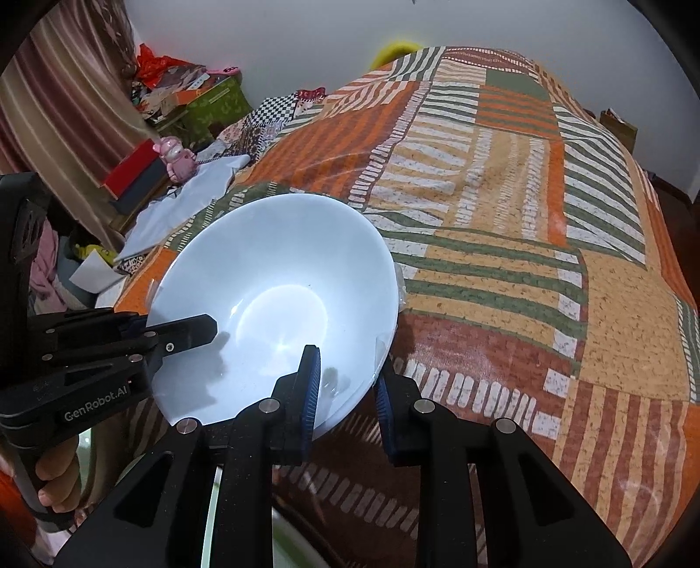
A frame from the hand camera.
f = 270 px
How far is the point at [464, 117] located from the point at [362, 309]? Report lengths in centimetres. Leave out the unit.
30.4
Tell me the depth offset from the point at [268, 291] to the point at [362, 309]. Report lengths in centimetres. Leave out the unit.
-4.1
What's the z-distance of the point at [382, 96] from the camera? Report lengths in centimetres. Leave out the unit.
32.9
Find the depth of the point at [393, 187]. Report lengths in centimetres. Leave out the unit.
24.5
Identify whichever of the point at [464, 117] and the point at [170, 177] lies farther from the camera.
point at [170, 177]
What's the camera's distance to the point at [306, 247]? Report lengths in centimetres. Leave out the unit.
16.9
